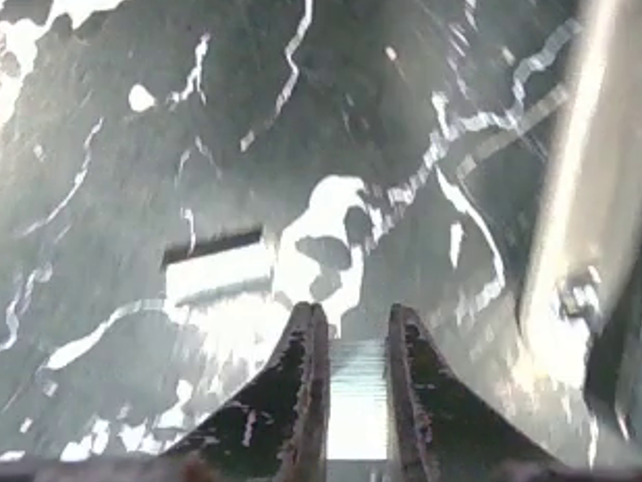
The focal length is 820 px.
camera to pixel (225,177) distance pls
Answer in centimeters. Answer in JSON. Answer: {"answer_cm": 21.4}
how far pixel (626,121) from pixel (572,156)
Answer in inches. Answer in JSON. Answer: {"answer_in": 0.6}
